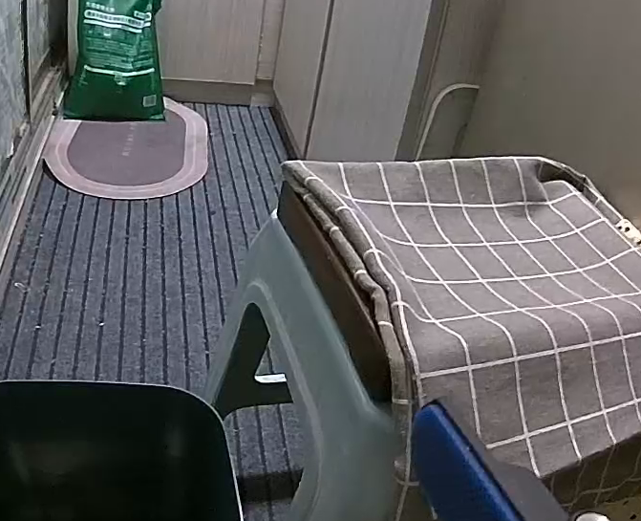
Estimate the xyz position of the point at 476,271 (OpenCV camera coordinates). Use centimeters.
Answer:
(10.5, 0.8, 38.6)

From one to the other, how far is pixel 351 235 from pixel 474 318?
0.282 feet

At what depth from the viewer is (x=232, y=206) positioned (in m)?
1.223

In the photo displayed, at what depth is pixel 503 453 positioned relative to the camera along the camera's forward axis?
0.281 m

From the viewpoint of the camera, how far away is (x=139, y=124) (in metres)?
1.440

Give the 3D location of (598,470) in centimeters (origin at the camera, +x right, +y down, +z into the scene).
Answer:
(18.1, 12.8, 32.3)

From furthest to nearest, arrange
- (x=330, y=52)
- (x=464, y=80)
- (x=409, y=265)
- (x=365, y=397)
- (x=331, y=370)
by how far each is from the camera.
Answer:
(x=330, y=52), (x=464, y=80), (x=409, y=265), (x=331, y=370), (x=365, y=397)

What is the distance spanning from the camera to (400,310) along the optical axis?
295 millimetres

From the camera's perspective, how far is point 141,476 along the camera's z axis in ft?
1.650

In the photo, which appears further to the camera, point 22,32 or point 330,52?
point 330,52

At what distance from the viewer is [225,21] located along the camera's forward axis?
4.916 ft

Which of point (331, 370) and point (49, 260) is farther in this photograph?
point (49, 260)

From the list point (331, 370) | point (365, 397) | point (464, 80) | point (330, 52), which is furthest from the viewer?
point (330, 52)

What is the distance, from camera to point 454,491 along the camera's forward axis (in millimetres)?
99

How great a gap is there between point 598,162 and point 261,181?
908mm

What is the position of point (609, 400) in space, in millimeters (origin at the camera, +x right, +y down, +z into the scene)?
(180, 83, 320)

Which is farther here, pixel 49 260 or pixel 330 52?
pixel 330 52

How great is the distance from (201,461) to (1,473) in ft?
0.602

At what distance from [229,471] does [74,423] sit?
0.490 feet

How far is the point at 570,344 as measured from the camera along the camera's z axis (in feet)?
1.053

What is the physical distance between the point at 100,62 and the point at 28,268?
2.187 ft

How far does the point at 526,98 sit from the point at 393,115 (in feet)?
0.831

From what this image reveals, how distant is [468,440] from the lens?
100 millimetres
